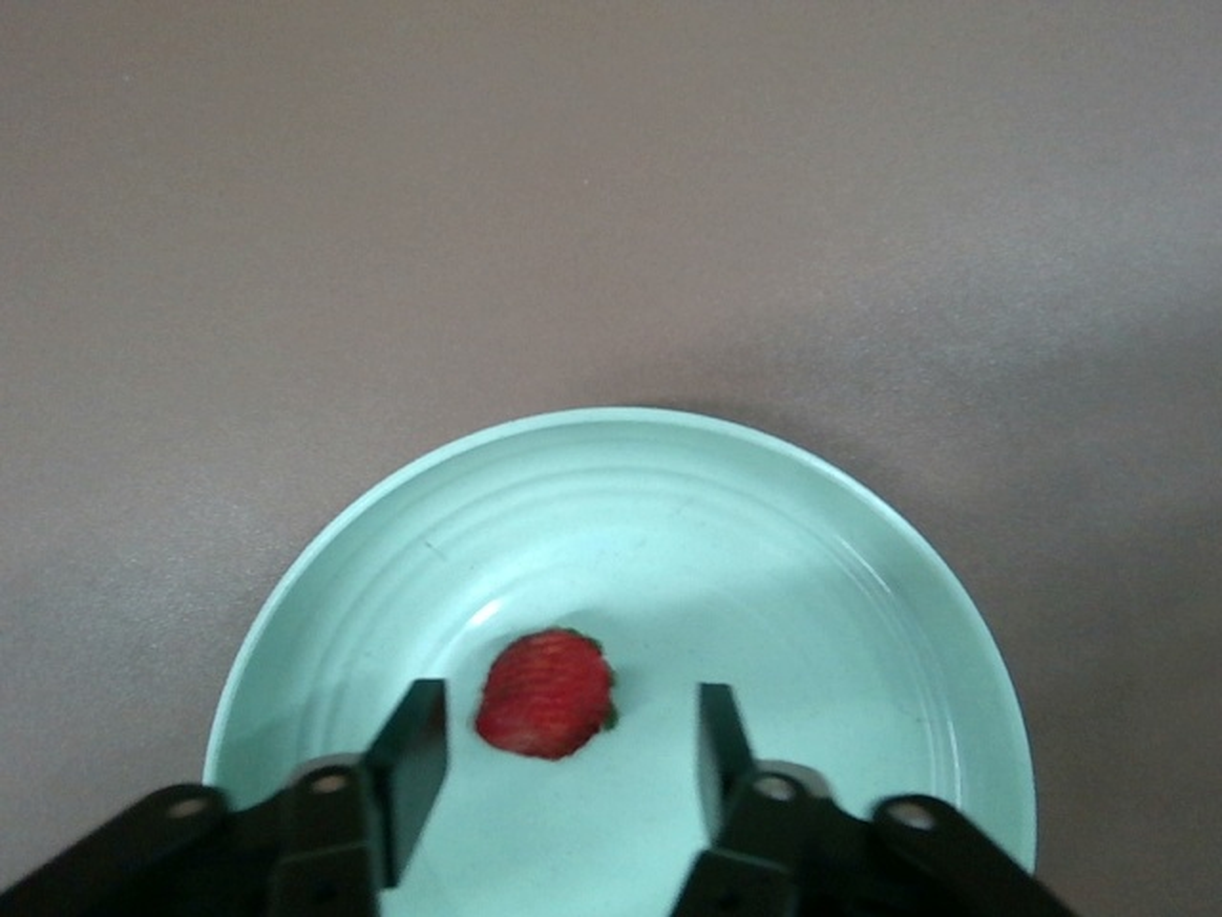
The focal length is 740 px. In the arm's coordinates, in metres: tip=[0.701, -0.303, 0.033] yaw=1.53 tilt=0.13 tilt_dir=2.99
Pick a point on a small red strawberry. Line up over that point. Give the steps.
Small red strawberry: at (548, 692)
Spot straight below the gripper: (570, 744)
Error right in the picture ~ -0.004 m
Error up in the picture ~ 0.011 m
Picture right, in the arm's axes = (cos(yaw), sin(yaw)) = (cos(1.53), sin(1.53)) = (0.041, 0.999)
Picture up, in the arm's axes = (-sin(yaw), cos(yaw)) = (-0.999, 0.041)
Move = error right * picture right + error up * picture up = -0.004 * (0.041, 0.999) + 0.011 * (-0.999, 0.041) = (-0.011, -0.004) m
Goal = tip + move = (0.701, -0.303) + (-0.011, -0.004) = (0.690, -0.307) m
Length of the move = sqrt((-0.011)**2 + (-0.004)**2) = 0.012 m
Lined up to begin with (within 0.02 m)? 0.012 < 0.02, so yes
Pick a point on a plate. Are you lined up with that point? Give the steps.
Plate: at (839, 595)
Spot straight below the gripper: (570, 744)
Error right in the picture ~ 0.069 m
Error up in the picture ~ 0.029 m
Picture right, in the arm's axes = (cos(yaw), sin(yaw)) = (cos(1.53), sin(1.53)) = (0.041, 0.999)
Picture up, in the arm's axes = (-sin(yaw), cos(yaw)) = (-0.999, 0.041)
Move = error right * picture right + error up * picture up = 0.069 * (0.041, 0.999) + 0.029 * (-0.999, 0.041) = (-0.026, 0.070) m
Goal = tip + move = (0.701, -0.303) + (-0.026, 0.070) = (0.675, -0.233) m
Length of the move = sqrt((-0.026)**2 + 0.070**2) = 0.075 m
Lined up (within 0.02 m)? 0.075 >= 0.02, so no
